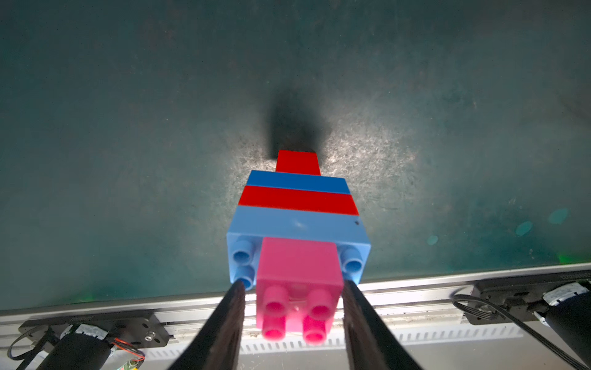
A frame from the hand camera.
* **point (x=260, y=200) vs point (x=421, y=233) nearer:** point (x=260, y=200)
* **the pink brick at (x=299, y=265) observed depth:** 8 centimeters
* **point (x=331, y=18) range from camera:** 13 centimeters
